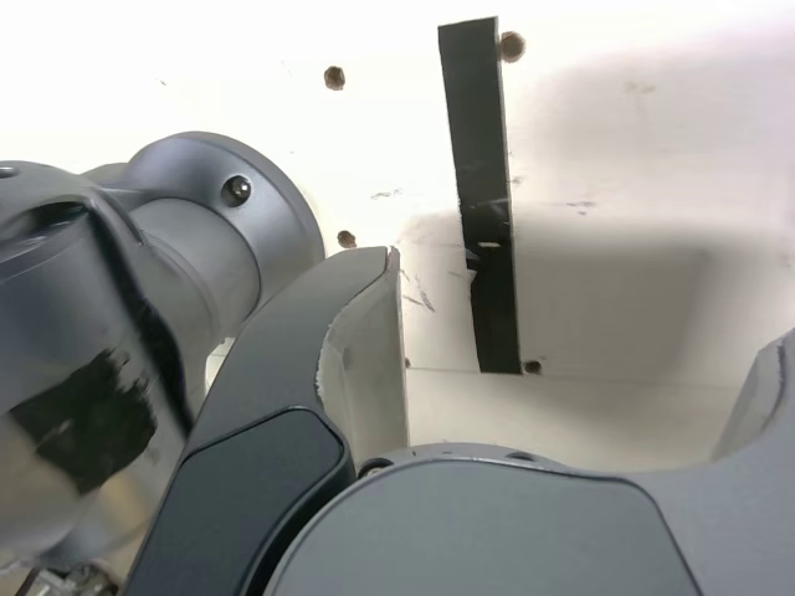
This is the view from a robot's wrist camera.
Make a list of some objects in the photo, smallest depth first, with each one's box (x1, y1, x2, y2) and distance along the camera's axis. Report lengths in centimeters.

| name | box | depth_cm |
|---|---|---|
| black tape strip | [10, 350, 157, 495] | 14.4 |
| black tape strip | [438, 17, 520, 374] | 16.4 |

